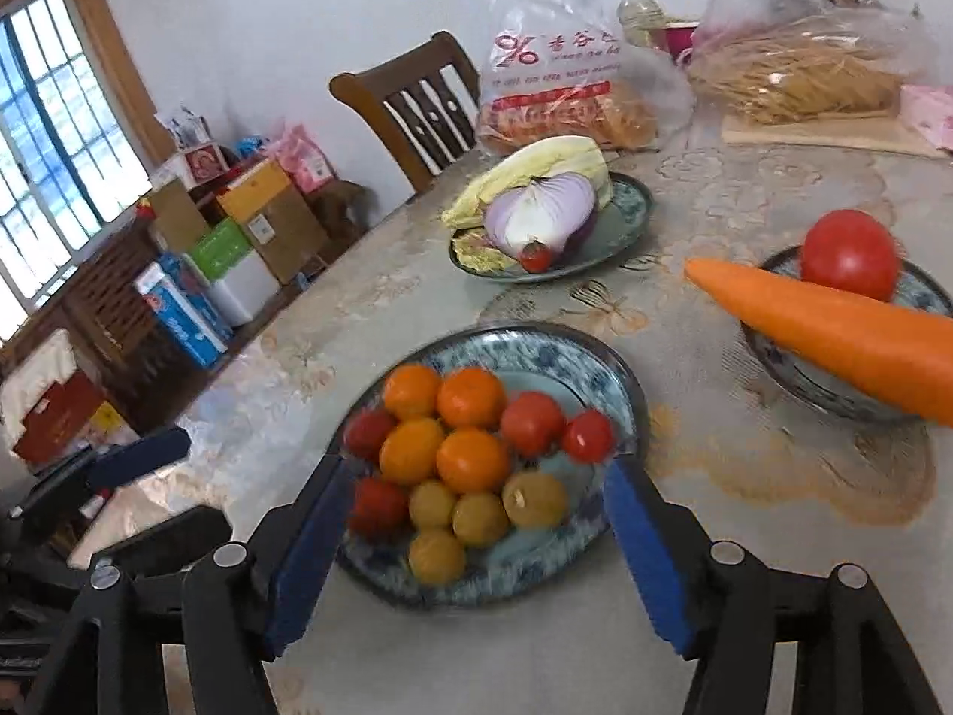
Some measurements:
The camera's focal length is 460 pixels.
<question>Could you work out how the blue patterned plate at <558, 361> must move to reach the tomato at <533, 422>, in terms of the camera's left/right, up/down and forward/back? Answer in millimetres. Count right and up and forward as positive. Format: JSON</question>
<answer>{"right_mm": -20, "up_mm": -25, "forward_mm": -53}</answer>
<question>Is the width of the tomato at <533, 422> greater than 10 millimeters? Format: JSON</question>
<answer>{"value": true}</answer>
